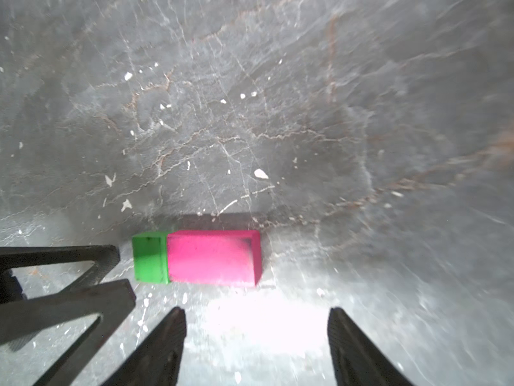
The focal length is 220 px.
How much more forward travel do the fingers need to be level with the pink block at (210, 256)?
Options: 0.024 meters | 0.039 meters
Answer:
0.039 meters
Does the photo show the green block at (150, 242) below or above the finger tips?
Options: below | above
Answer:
above
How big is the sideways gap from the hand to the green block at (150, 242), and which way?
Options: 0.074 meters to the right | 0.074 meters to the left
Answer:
0.074 meters to the left
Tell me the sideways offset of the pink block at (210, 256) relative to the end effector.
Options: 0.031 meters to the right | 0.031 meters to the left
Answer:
0.031 meters to the left
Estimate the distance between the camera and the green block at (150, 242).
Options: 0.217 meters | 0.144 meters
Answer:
0.144 meters
